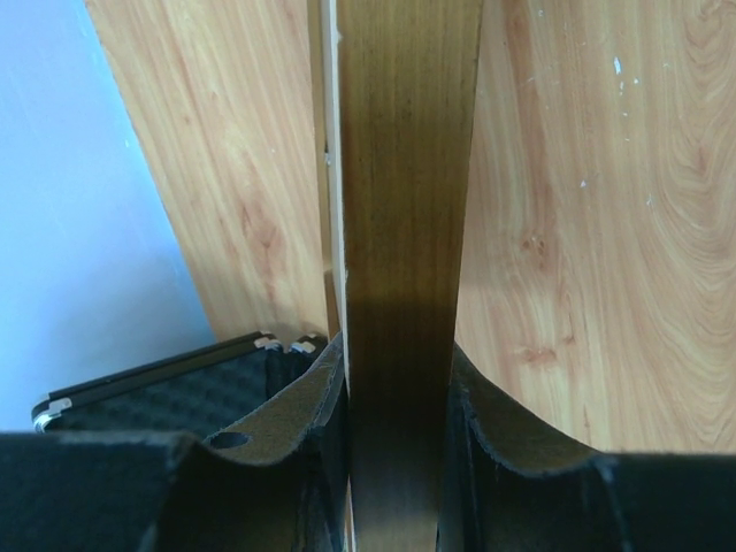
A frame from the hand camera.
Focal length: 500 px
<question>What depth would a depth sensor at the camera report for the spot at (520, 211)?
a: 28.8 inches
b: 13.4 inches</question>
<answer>b: 13.4 inches</answer>
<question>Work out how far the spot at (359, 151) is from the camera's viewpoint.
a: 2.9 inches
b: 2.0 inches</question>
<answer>a: 2.9 inches</answer>
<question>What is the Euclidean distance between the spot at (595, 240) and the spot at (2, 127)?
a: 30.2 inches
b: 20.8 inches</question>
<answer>b: 20.8 inches</answer>
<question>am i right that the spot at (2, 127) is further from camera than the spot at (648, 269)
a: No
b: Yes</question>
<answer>b: Yes</answer>
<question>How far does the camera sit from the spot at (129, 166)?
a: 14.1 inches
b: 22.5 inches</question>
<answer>b: 22.5 inches</answer>
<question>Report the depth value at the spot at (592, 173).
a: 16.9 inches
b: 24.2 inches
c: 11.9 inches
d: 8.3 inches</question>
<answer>c: 11.9 inches</answer>
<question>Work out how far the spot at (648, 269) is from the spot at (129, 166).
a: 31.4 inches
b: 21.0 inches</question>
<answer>b: 21.0 inches</answer>
